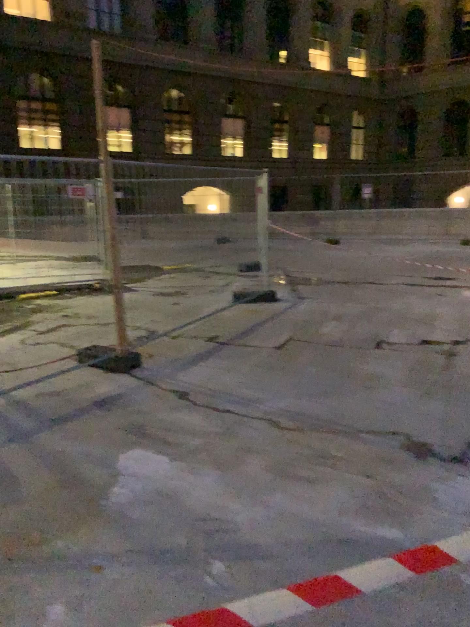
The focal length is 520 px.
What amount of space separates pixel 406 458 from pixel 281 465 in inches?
30.2

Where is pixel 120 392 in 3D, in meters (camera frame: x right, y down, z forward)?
(-0.96, 0.72, 4.37)

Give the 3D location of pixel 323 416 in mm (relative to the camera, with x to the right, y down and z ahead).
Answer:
(660, 812, 3848)

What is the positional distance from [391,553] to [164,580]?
3.33 feet

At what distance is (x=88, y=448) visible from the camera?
3.44m

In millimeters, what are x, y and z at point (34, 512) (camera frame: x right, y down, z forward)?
(-1056, 1085, 2750)

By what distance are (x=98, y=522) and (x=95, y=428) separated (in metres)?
1.14

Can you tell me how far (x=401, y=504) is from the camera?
270cm

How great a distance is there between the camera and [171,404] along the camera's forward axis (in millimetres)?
4133

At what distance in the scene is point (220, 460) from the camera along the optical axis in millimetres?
3242

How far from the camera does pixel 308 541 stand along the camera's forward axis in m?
2.44

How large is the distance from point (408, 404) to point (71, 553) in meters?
2.64

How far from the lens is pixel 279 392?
14.2ft

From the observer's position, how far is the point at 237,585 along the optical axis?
7.17 ft

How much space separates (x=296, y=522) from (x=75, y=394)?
7.89 ft

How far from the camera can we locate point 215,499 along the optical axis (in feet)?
9.23

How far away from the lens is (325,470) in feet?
10.1
